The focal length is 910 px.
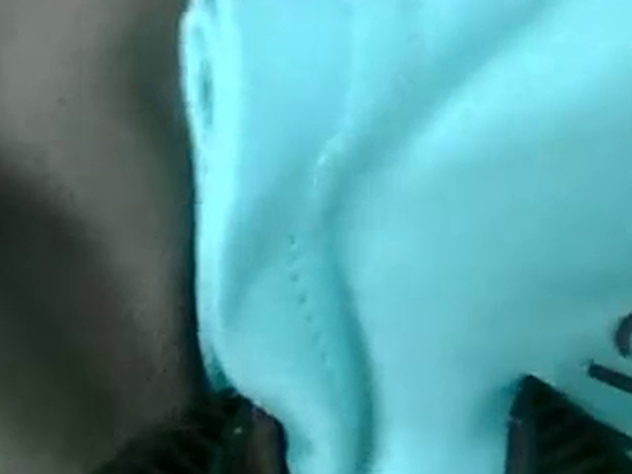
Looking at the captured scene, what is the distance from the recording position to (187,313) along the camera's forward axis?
125 millimetres

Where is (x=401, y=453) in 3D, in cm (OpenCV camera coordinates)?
(1.2, 3.0, 12.5)

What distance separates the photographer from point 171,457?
11.0 cm

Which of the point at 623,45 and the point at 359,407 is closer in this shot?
the point at 623,45

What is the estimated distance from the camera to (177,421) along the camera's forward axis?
0.117 meters

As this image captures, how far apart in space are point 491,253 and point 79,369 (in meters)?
0.059

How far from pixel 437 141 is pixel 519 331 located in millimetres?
28

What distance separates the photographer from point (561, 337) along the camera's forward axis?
118 millimetres

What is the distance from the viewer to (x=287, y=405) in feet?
0.392

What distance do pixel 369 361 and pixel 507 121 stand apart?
37 millimetres

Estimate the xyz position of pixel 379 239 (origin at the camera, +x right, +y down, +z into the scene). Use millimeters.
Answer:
(8, 0, 113)

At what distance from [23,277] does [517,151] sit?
0.218ft

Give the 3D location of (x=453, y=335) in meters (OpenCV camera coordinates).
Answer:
(0.018, 0.013, 0.118)

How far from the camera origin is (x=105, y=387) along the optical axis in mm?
128

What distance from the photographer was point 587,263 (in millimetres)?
113

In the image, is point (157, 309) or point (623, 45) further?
point (157, 309)

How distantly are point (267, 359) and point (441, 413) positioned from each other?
2.5 centimetres

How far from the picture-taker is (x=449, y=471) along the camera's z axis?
4.96 inches

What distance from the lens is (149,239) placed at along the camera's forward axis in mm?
121

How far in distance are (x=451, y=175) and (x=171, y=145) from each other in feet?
0.117
